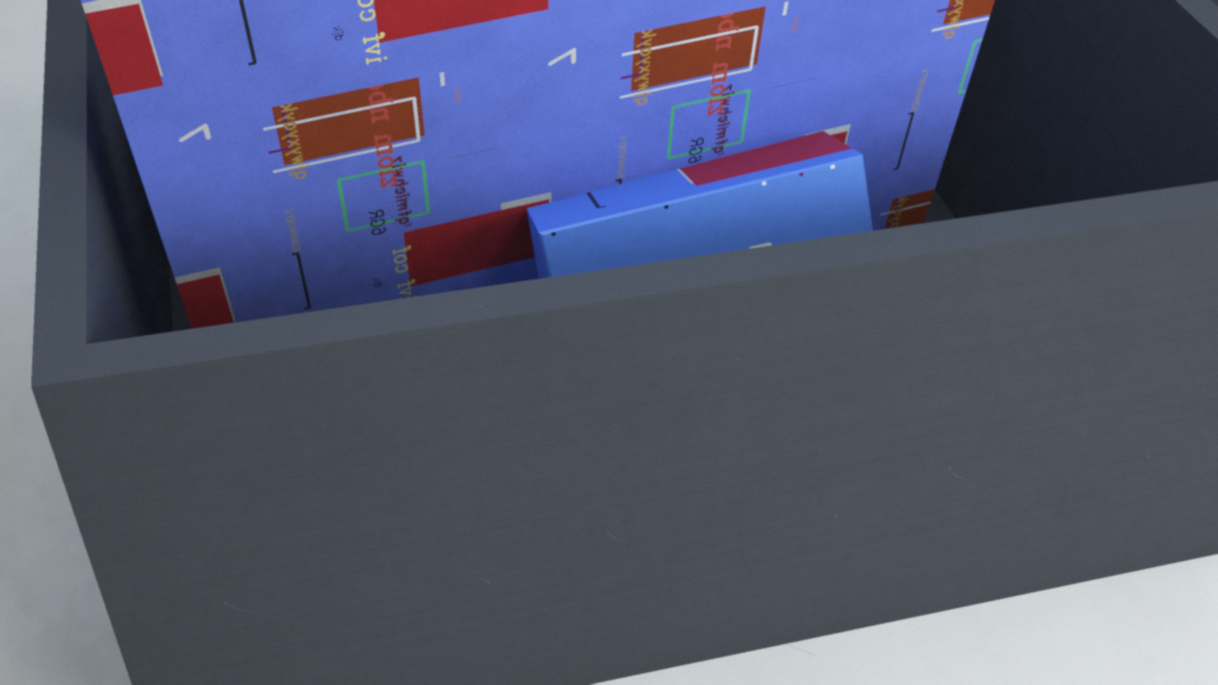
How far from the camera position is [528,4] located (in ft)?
1.30

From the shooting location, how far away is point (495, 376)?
36.7 cm

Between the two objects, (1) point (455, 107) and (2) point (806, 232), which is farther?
(2) point (806, 232)

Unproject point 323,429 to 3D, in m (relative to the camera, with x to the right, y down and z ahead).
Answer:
(-0.073, 0.022, 0.364)

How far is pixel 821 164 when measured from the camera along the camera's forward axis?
443 millimetres

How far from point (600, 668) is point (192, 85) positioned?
0.23m

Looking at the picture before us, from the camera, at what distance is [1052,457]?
45.6 centimetres

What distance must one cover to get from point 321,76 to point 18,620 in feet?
0.75

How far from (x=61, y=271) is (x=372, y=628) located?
0.456 ft

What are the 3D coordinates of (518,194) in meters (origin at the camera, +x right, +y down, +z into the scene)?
(-0.029, -0.048, 0.456)

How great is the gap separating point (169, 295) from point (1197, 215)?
0.40m

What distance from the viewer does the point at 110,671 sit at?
1.548 ft

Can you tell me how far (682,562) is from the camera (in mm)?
442

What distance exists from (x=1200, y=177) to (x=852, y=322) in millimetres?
174

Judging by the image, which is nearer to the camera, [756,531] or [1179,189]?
[1179,189]

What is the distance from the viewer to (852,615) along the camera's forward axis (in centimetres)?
48.8

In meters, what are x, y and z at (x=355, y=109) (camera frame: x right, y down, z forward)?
(-0.072, -0.066, 0.405)

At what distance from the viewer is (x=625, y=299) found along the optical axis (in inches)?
14.20

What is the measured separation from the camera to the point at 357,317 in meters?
0.35

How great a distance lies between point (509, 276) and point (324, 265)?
0.218ft
